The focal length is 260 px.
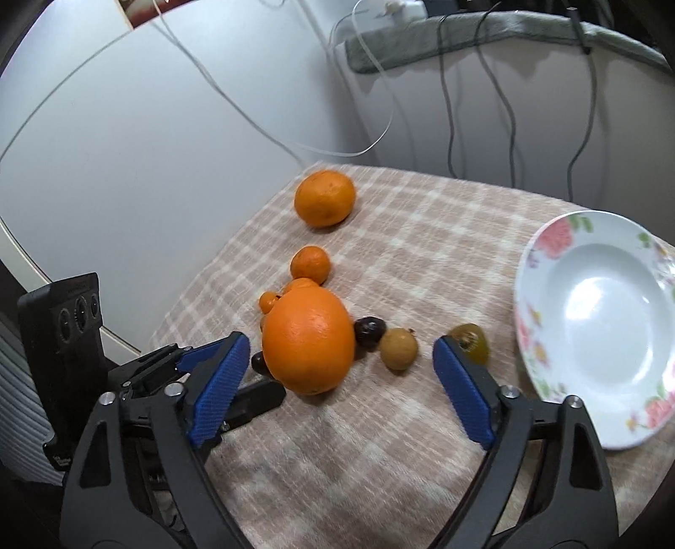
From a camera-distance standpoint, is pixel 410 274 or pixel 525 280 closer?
pixel 525 280

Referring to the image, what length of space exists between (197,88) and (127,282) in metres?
0.304

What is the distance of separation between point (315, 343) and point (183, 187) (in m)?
0.316

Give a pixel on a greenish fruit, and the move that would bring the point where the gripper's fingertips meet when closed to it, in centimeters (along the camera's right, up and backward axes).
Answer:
(470, 343), offset (7.6, -0.9, -0.6)

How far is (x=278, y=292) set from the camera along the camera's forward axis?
0.266 meters

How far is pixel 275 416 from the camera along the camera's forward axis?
17.6 cm

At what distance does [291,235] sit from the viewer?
32.9cm

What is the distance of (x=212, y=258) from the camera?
15.09 inches

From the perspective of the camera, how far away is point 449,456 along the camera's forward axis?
11.5 centimetres

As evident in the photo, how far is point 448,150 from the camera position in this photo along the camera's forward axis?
43.6cm

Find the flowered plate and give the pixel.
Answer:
(606, 338)

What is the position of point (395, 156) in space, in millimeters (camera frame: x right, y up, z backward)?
(126, 247, -537)

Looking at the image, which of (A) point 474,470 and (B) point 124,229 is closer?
(A) point 474,470

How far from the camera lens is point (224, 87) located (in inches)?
11.86

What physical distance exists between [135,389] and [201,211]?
0.958 ft

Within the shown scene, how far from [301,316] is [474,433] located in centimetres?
11.7

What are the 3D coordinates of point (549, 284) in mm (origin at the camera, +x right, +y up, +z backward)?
(149, -13, -140)

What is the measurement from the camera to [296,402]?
0.179 m

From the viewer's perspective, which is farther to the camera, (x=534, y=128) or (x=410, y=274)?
(x=534, y=128)
